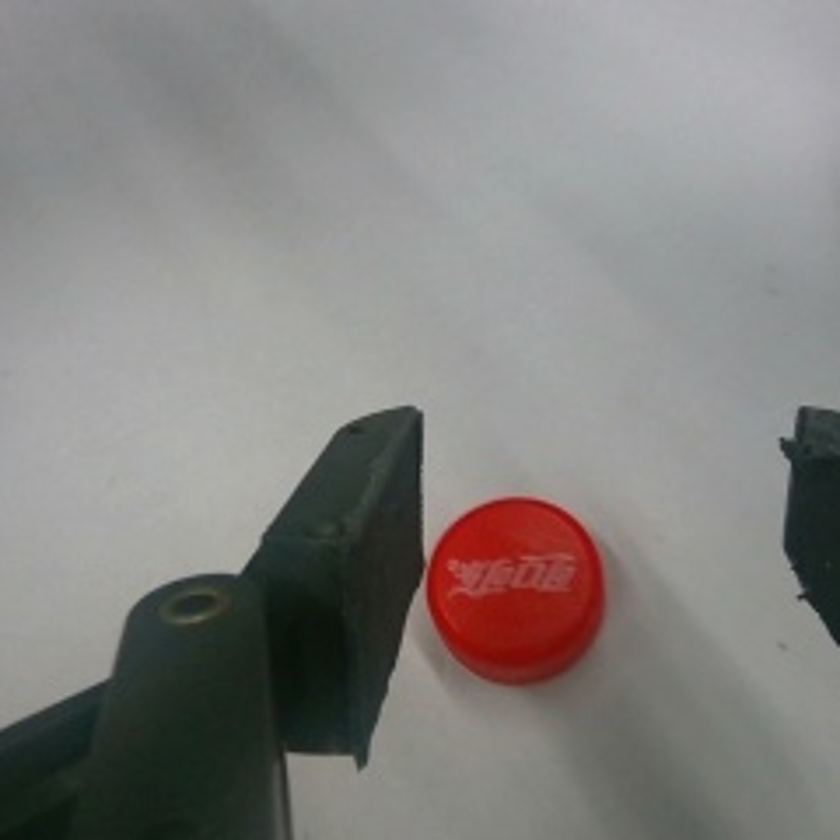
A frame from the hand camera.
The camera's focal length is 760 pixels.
the loose red cap at x=519, y=589 real width:
2.8 centimetres
depth reading for the loose red cap at x=519, y=589:
12.2 centimetres
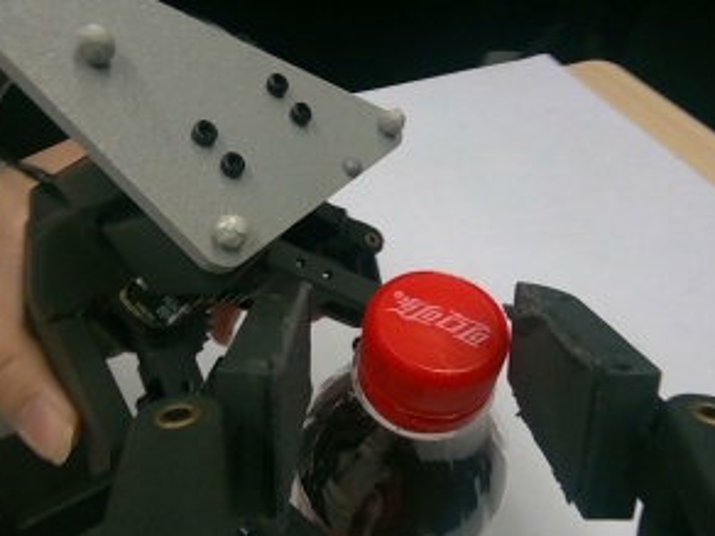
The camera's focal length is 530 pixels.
the red cap at x=432, y=351 real width:
2.8 centimetres
depth reading for the red cap at x=432, y=351:
10.9 centimetres
